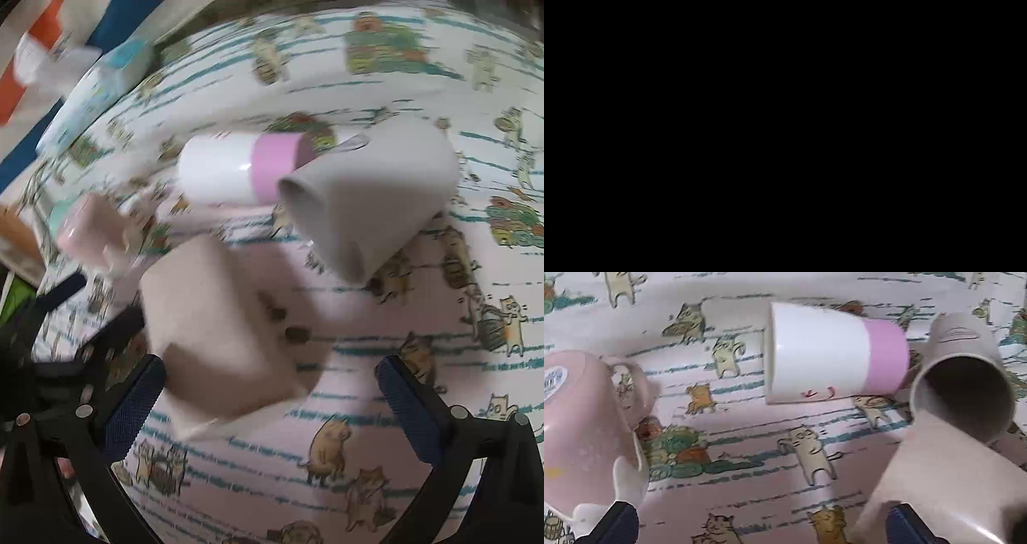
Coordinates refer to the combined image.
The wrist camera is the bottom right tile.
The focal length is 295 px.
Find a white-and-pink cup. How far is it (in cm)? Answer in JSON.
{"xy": [833, 360], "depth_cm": 20.0}
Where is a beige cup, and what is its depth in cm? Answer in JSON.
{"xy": [947, 492], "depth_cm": 10.2}
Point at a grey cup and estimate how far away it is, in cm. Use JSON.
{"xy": [962, 386], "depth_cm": 24.1}
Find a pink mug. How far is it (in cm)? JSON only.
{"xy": [565, 425], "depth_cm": 11.8}
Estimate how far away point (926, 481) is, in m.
0.108
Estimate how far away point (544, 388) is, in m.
0.125
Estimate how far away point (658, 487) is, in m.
0.191
